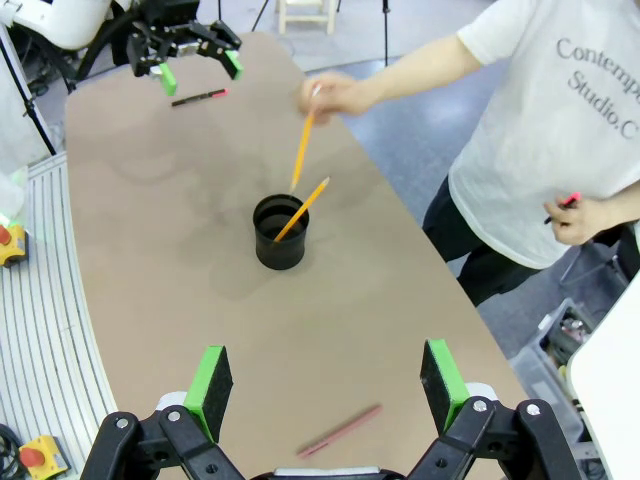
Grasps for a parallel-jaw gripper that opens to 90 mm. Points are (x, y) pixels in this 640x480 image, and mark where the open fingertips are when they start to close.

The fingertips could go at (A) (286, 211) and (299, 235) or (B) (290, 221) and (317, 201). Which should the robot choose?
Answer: A

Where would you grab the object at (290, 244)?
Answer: [[286, 212], [307, 245]]

